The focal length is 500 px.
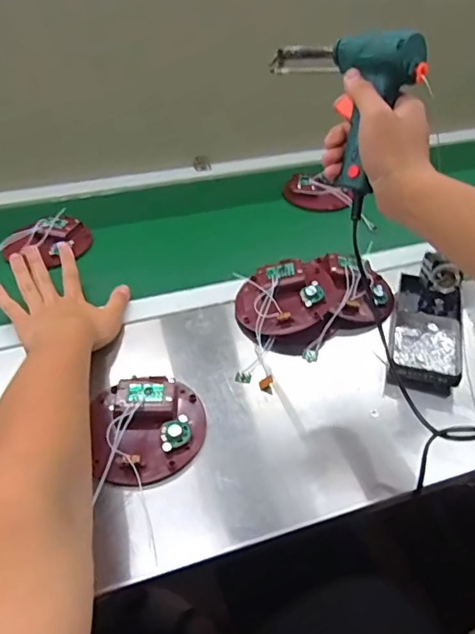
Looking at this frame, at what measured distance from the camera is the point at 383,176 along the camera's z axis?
0.43m

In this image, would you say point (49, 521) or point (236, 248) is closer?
point (49, 521)

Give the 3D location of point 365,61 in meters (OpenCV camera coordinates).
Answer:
(0.117, -0.235, 0.449)

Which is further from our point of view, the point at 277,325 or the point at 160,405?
the point at 277,325

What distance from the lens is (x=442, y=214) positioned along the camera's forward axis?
383 mm

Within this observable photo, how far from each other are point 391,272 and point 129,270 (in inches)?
17.62

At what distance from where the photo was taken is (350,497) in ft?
2.26

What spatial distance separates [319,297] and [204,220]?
0.36 metres

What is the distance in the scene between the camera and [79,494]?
336 mm

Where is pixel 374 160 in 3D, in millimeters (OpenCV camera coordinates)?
(120, -137, 432)

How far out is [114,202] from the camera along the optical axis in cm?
86.3

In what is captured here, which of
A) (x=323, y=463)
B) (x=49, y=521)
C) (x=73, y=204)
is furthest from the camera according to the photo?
(x=73, y=204)

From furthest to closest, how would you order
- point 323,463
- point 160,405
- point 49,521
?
point 323,463
point 160,405
point 49,521

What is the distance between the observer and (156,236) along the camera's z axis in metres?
0.88

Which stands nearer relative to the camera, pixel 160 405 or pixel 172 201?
pixel 160 405

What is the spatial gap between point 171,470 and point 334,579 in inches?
9.86

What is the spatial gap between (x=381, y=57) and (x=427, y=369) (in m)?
0.32

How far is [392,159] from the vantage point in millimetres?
416

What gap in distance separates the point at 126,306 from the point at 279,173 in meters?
0.38

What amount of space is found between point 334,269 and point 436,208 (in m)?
0.26

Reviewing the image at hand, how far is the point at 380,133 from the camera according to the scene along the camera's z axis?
0.42m

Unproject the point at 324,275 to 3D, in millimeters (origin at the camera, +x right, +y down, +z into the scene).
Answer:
(111, -54, 631)

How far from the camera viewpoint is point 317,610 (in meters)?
0.55
